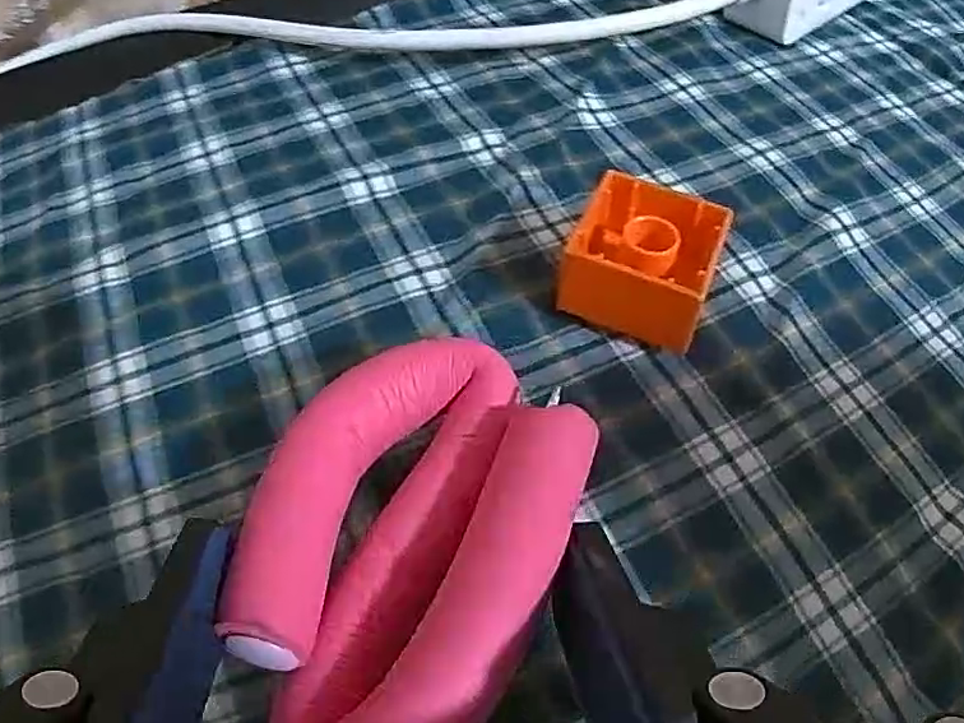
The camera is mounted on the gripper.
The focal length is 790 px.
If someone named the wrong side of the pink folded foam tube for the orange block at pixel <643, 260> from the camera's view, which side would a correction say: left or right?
Right.
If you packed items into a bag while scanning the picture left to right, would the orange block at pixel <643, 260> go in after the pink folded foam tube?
Yes.
